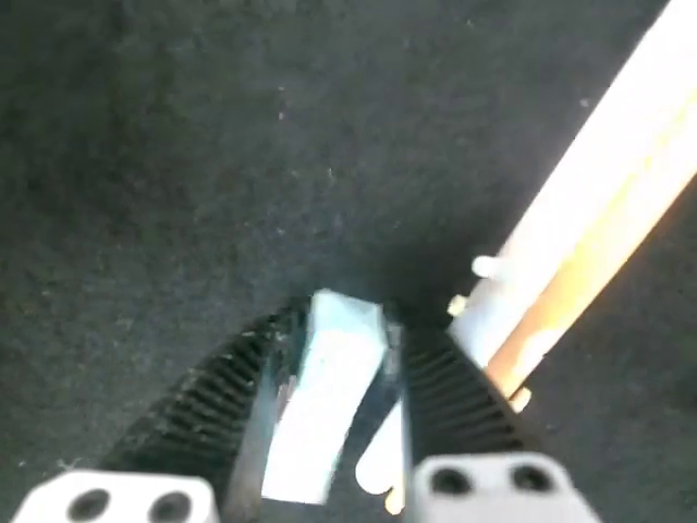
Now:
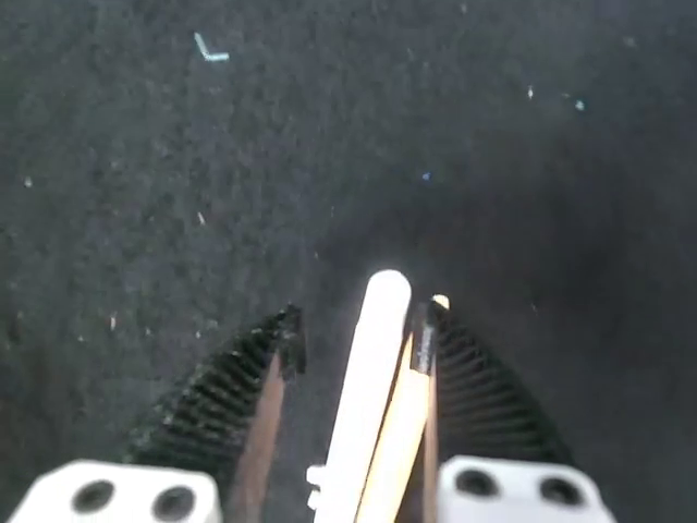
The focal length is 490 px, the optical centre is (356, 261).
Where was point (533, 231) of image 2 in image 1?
out of view
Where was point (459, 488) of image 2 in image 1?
on the gripper
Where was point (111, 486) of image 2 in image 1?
on the gripper
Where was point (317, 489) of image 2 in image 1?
[478, 280]
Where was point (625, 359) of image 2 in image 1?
out of view
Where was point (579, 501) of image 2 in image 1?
on the gripper
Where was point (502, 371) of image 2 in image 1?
on the gripper
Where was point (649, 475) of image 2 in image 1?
out of view
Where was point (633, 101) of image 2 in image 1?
out of view
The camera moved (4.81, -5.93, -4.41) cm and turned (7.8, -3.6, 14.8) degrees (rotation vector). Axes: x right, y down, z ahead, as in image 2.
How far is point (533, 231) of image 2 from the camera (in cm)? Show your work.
In image 1: out of view, so can't triangulate
Depth ≈ 11.9 cm
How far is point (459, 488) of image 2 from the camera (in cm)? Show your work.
In image 1: it moves with the camera, so can't triangulate
Depth ≈ 7.5 cm
